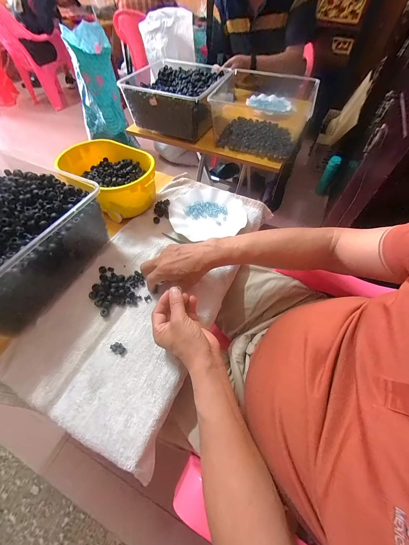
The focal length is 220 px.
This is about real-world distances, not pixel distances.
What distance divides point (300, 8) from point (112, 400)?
6.020ft

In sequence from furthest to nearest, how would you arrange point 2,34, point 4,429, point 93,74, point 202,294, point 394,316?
point 2,34, point 93,74, point 4,429, point 202,294, point 394,316

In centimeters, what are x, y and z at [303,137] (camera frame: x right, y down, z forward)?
(67.8, -92.3, 147.0)

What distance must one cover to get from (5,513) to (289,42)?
7.721 ft

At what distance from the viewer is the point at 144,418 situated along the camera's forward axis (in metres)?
0.32

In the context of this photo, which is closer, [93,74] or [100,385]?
[100,385]

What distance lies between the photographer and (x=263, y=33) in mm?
1171

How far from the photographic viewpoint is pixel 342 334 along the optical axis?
0.27 metres

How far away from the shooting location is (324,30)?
47.72 inches

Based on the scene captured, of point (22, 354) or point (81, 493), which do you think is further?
point (81, 493)

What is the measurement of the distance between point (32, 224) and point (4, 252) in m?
0.06

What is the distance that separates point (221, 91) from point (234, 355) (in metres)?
1.15

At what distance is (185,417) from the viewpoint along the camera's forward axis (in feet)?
1.19

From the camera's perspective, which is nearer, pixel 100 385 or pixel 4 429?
pixel 100 385

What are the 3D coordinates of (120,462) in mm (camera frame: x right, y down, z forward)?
(-115, 259, 294)

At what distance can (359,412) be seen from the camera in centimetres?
20.9

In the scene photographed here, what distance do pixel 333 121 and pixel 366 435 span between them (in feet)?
5.90

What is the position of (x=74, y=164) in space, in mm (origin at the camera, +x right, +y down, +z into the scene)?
(-337, -280, 558)

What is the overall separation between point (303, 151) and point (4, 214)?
175.8cm

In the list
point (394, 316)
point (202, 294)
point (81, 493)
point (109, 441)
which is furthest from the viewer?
point (81, 493)

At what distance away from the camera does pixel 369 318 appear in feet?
0.83

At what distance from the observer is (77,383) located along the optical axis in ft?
1.13

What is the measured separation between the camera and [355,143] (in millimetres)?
1204
